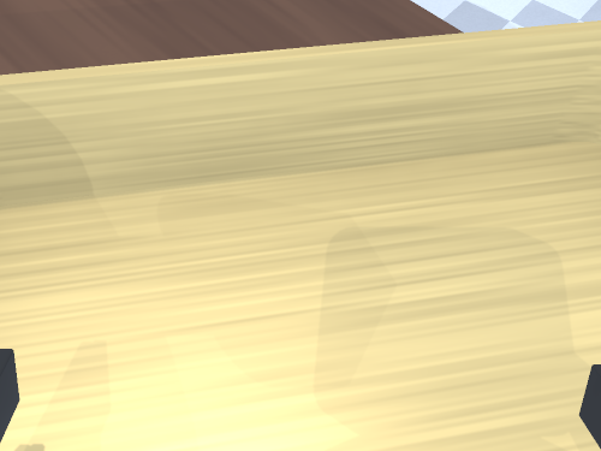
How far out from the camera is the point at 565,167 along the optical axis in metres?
0.183

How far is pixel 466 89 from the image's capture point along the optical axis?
16.5cm

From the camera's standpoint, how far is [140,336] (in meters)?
0.140

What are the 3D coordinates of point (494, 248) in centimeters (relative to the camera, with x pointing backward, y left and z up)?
(-16.4, -4.3, -0.5)

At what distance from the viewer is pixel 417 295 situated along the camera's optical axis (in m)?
0.154

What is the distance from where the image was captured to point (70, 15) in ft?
0.674

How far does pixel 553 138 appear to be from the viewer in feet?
0.614

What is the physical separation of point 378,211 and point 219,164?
38mm

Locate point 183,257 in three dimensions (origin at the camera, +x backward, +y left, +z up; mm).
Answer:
(-153, 25, -7)

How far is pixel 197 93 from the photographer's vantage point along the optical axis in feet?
0.476

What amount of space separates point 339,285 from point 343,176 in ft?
0.103

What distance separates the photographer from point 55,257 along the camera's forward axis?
14.9 cm

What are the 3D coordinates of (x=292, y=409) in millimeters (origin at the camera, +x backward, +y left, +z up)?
(-135, 2, -34)

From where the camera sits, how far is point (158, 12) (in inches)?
8.27
